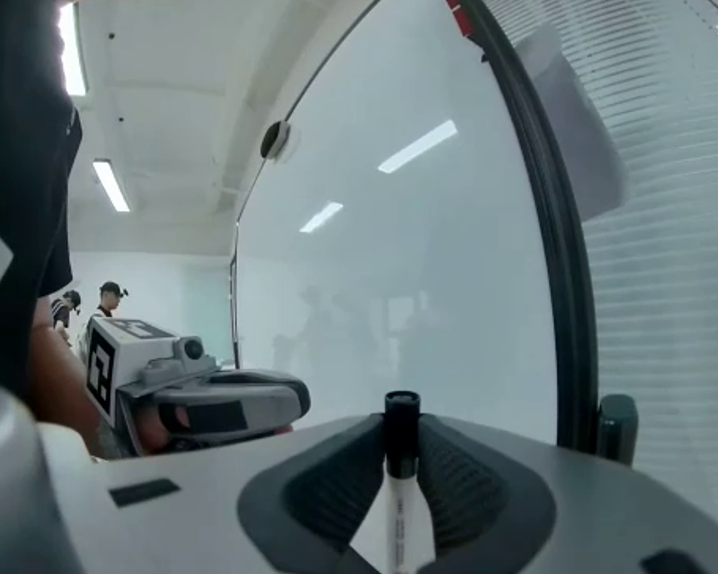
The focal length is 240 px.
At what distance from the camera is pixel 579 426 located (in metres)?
0.082

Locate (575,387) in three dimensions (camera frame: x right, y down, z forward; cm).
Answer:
(11.3, 5.4, 8.9)

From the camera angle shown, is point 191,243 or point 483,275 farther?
point 191,243

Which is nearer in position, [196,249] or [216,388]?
[216,388]

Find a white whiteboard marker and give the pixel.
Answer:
(403, 519)

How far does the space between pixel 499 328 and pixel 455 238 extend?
7.2 cm

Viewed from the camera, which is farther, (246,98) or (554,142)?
(246,98)

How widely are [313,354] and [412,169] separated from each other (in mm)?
295

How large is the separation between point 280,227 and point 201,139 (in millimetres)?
3655

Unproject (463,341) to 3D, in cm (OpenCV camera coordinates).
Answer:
(7.3, 3.9, 15.5)

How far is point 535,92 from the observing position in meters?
0.107

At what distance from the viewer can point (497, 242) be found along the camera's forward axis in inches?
5.31

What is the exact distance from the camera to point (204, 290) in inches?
158.32

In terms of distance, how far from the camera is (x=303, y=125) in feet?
1.492

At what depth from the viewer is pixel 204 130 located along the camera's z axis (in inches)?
105.19

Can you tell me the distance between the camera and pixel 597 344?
0.085m

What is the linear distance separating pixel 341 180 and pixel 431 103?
0.503 ft

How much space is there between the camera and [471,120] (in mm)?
149
